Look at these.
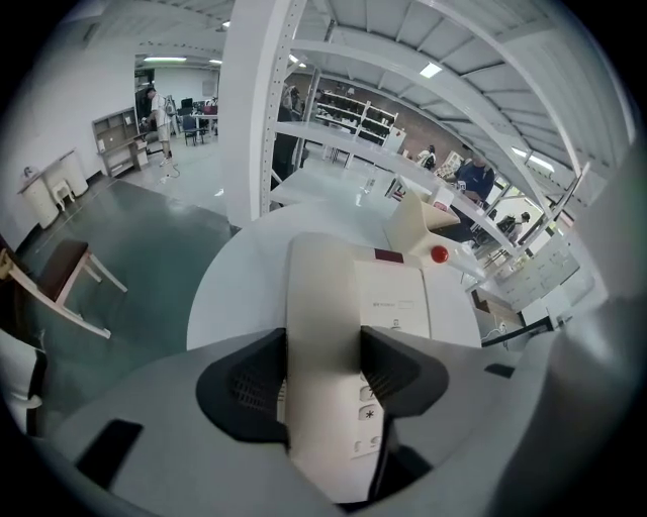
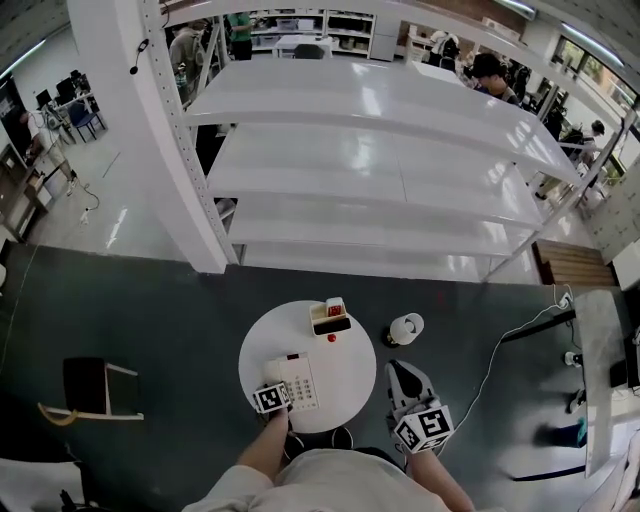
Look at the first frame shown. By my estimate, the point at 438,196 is two hundred fifty millimetres from the camera.
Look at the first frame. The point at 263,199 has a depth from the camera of one thousand two millimetres.
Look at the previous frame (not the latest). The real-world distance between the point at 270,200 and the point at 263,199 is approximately forty-six millimetres.
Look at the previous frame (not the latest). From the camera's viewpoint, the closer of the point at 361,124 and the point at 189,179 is the point at 189,179.
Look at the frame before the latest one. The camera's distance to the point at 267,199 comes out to one thousand two millimetres.
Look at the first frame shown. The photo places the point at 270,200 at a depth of one thousand four millimetres.
